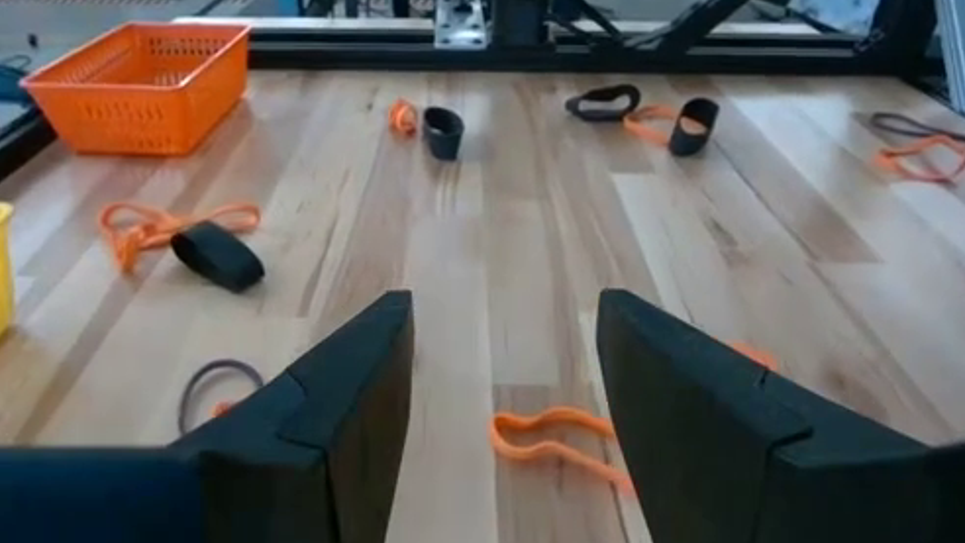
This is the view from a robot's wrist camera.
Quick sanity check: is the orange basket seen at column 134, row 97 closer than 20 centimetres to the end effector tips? No.
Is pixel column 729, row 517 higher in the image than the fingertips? No.
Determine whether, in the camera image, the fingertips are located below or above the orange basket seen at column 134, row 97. Below.
